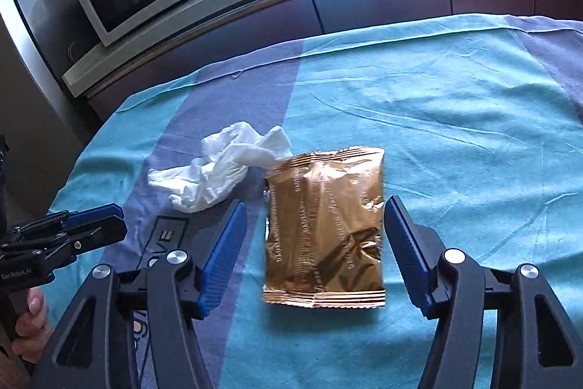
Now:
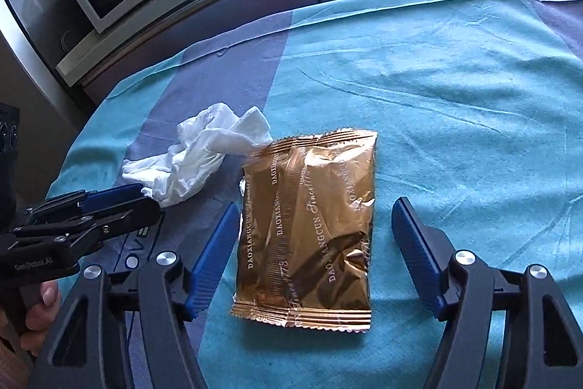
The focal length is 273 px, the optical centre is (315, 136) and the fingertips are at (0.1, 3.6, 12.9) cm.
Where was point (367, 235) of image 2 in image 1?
[379, 230]
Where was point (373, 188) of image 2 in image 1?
[382, 194]
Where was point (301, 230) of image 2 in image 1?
[324, 227]
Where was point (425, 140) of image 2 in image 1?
[424, 155]
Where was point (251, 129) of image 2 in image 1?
[274, 145]
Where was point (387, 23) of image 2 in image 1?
[389, 55]
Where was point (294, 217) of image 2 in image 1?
[318, 218]
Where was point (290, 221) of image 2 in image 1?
[315, 220]
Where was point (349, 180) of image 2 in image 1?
[363, 187]
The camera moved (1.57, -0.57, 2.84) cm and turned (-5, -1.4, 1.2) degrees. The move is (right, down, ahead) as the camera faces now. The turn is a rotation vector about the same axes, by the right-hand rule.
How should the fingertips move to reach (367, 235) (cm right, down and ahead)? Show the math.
Same point in image 1: (379, 230)
Lens distortion: small
Without the rotation = (379, 230) rotated by (5, 1.4, -1.2) degrees = (386, 203)
Shift in y = 203 - 235 = -32 px
Pixels from centre = 203 - 136 = 67 px
Depth = (focal length * move down - pixels from centre * move ahead) / shift = (273 * (-0.57) - 67 * 2.84) / (-32) = (-155.61 - 190.28) / (-32) = -345.89 / (-32) = 10.8 cm
Right of the camera ≈ 2.2 cm
Down from the camera ≈ 4.2 cm
From the fingertips = (right, down, depth) - fingertips = (2.2, 4.2, 10.8) - (0.1, 3.6, 12.9) = (2.1, 0.6, -2.1) cm
Between the fingers? maybe
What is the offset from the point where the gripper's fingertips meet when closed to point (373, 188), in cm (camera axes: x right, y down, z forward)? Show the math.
Same point in image 1: (382, 194)
Lens distortion: small
Without the rotation = (382, 194) rotated by (5, 1.4, -1.2) degrees = (389, 168)
Shift in y = 168 - 188 = -20 px
Pixels from centre = 168 - 136 = 32 px
Depth = (focal length * move down - pixels from centre * move ahead) / shift = (273 * (-0.57) - 32 * 2.84) / (-20) = (-155.61 - 90.88) / (-20) = -246.49 / (-20) = 12.3 cm
Right of the camera = (x - centre x) * depth / focal length = (373 - 315) * 12.3 / 273 = 2.6 cm
Down from the camera = (y - centre y) * depth / focal length = (188 - 136) * 12.3 / 273 = 2.3 cm
From the fingertips = (right, down, depth) - fingertips = (2.6, 2.3, 12.3) - (0.1, 3.6, 12.9) = (2.5, -1.3, -0.6) cm
Between the fingers? maybe
